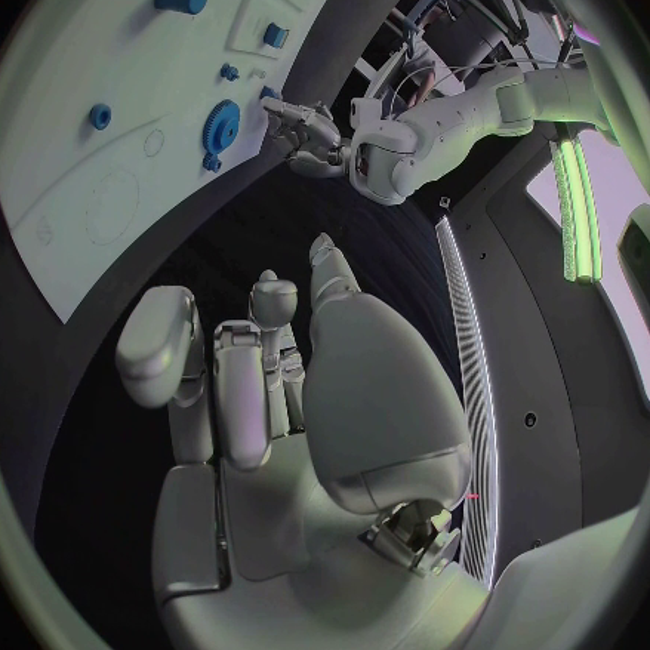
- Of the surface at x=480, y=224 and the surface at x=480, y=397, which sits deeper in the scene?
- It's the surface at x=480, y=224.
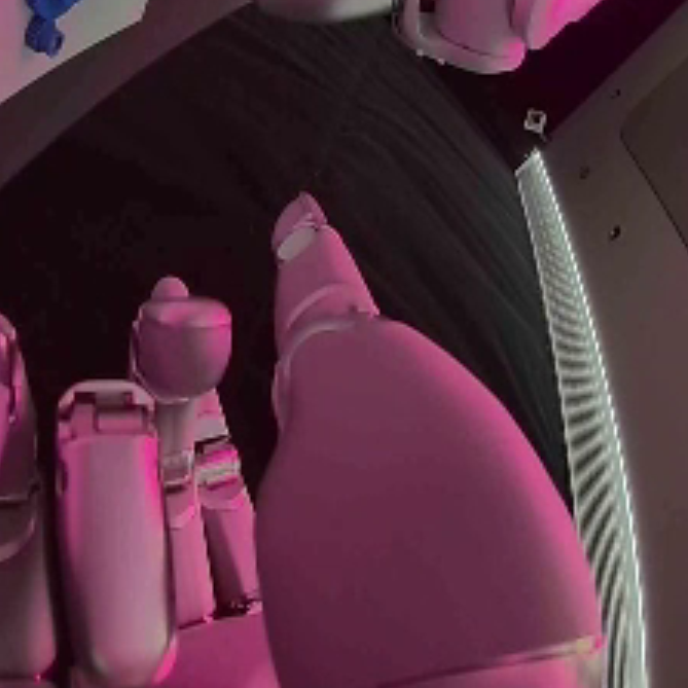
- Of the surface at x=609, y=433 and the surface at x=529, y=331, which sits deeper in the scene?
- It's the surface at x=529, y=331.
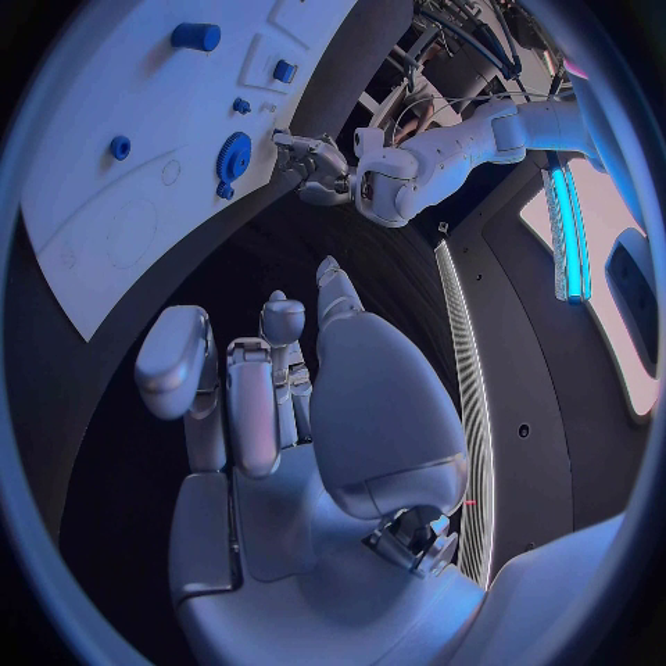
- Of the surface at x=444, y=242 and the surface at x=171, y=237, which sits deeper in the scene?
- It's the surface at x=444, y=242.
